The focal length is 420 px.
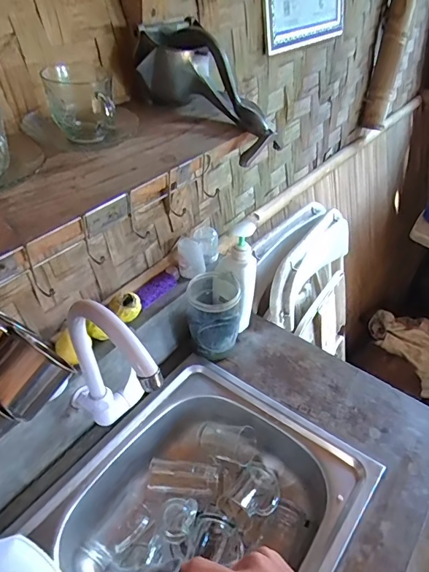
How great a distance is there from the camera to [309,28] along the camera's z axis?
102.2 centimetres

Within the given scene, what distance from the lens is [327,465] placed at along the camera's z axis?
0.664 m

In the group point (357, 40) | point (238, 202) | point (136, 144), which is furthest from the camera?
point (357, 40)

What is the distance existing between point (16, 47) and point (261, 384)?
628 mm

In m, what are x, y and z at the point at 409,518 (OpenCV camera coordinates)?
(0.293, 0.350, 0.600)

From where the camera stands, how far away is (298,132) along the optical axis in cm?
113.4

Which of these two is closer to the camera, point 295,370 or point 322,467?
point 322,467

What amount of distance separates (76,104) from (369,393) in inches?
26.30

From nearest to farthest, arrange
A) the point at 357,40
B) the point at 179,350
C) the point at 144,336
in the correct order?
the point at 144,336, the point at 179,350, the point at 357,40

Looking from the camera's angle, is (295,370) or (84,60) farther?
(295,370)

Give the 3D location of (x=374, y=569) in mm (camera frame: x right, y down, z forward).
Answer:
(221, 392, 549)

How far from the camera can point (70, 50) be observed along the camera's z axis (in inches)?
23.33

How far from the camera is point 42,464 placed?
671 millimetres

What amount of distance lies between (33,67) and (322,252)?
83.4 centimetres

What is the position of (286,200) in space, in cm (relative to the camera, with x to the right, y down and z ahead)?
(19.5, -22.8, 114.4)

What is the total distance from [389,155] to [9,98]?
1.419 metres

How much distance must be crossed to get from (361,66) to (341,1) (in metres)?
0.220

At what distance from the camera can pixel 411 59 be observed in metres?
1.631

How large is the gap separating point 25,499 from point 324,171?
3.641 feet

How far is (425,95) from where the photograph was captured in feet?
5.796

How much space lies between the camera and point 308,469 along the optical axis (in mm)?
693

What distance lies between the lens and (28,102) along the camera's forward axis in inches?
22.57

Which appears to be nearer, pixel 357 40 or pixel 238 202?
pixel 238 202
